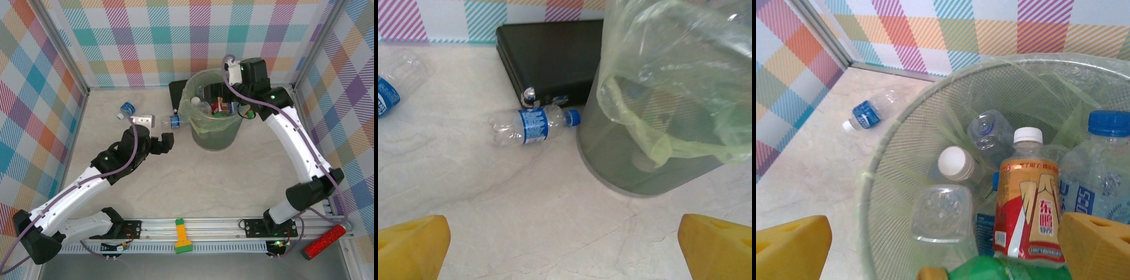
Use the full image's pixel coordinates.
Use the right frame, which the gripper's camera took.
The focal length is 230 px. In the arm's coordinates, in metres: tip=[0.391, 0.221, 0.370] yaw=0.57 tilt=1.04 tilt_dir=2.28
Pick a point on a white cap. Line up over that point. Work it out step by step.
White cap: at (954, 165)
Where the gripper would land: (977, 258)
Offset right in the picture ≈ -0.020 m
Offset up in the picture ≈ 0.099 m
Picture right, in the arm's axes = (cos(yaw), sin(yaw)) = (cos(0.57), sin(0.57)) = (0.842, 0.540)
Picture up, in the arm's axes = (-sin(yaw), cos(yaw)) = (-0.540, 0.842)
Move = offset right * picture right + offset up * picture up = -0.020 * (0.842, 0.540) + 0.099 * (-0.540, 0.842) = (-0.070, 0.073) m
New position = tip + move = (0.391, 0.221) + (-0.070, 0.073) = (0.321, 0.294) m
Length of the move = sqrt((-0.070)^2 + 0.073^2) = 0.101 m
Lined up already (within 0.02 m)? 0.101 >= 0.02, so no
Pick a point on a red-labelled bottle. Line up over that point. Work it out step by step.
Red-labelled bottle: at (1027, 204)
Where the gripper would land: (977, 258)
Offset right in the picture ≈ 0.049 m
Offset up in the picture ≈ 0.042 m
Picture right, in the arm's axes = (cos(yaw), sin(yaw)) = (cos(0.57), sin(0.57)) = (0.842, 0.540)
Picture up, in the arm's axes = (-sin(yaw), cos(yaw)) = (-0.540, 0.842)
Move = offset right * picture right + offset up * picture up = 0.049 * (0.842, 0.540) + 0.042 * (-0.540, 0.842) = (0.019, 0.062) m
New position = tip + move = (0.391, 0.221) + (0.019, 0.062) = (0.410, 0.283) m
Length of the move = sqrt(0.019^2 + 0.062^2) = 0.065 m
Lined up already (within 0.02 m)? 0.065 >= 0.02, so no
